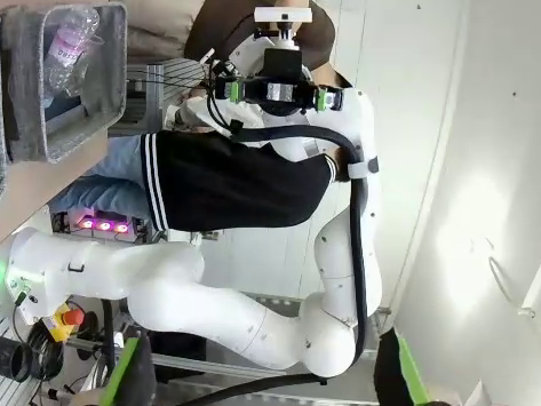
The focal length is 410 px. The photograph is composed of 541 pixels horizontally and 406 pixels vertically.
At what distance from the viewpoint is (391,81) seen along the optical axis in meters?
3.05

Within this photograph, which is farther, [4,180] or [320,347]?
[320,347]

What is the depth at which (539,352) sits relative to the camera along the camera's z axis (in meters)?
1.67

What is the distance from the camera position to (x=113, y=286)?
2.427ft

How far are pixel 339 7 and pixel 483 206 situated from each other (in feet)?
5.74

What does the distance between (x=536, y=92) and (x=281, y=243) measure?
2503 mm

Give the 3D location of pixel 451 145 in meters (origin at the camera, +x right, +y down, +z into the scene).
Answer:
(1.434, -0.468, 3.073)

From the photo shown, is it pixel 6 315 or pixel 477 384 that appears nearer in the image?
pixel 6 315

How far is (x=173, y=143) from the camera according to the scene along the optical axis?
139.8cm

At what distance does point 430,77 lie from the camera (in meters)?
3.00

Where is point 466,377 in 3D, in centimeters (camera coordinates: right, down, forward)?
(130.4, 111.3, 234.6)

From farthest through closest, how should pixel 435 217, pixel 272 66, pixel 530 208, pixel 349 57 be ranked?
pixel 435 217
pixel 349 57
pixel 530 208
pixel 272 66

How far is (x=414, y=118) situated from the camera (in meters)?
3.14

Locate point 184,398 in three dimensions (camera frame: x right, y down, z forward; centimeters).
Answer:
(-66.2, 153.5, 296.7)

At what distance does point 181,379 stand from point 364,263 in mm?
2690

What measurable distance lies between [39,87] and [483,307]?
2.58 m

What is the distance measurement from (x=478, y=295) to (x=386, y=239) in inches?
50.24

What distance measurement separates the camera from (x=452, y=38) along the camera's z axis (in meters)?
2.86

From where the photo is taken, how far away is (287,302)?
4.04m

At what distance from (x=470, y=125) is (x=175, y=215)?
2.29 meters

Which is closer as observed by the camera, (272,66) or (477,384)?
(272,66)

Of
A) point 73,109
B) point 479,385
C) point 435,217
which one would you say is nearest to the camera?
point 73,109

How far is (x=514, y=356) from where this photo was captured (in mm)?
1874
